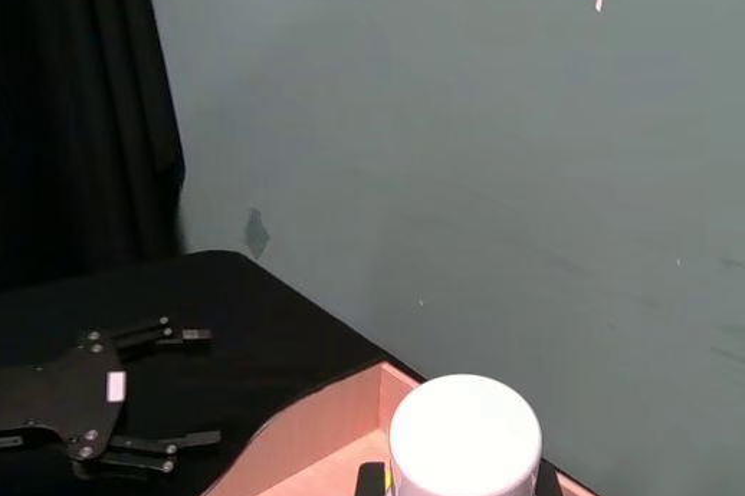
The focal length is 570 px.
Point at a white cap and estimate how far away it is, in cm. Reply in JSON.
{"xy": [465, 433], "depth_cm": 12.4}
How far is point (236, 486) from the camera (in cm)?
32.1
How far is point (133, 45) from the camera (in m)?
0.832
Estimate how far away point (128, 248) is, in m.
0.922
